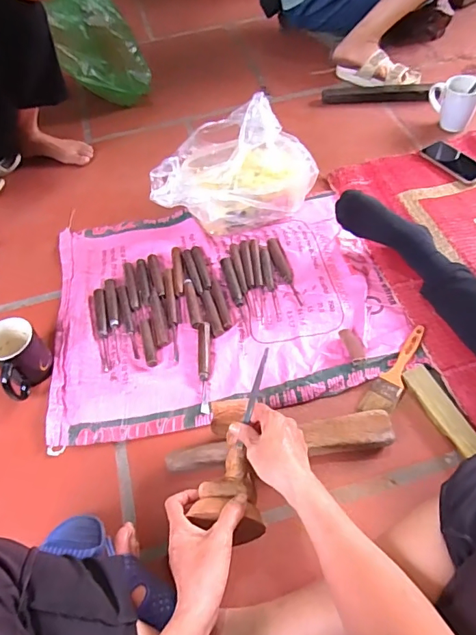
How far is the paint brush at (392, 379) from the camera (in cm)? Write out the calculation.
Edge pixels: (421, 325), (367, 410)
Real size across the line of sight ≈ 16.4 cm
Size in pixels = √((421 − 367)² + (410 − 325)²) = 101 px
Focal length ≈ 460 px
Distance = focal length × real size / size in pixels = 460 × 16.4 / 101 = 74.7 cm
